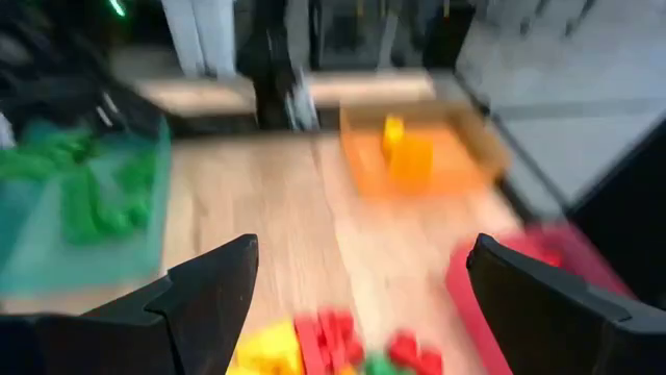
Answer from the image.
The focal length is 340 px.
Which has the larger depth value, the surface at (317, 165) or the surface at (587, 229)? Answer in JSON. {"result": "surface at (587, 229)"}
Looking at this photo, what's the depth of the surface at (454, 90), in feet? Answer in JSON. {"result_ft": 7.9}
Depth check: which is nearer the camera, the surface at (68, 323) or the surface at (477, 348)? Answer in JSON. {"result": "surface at (68, 323)"}
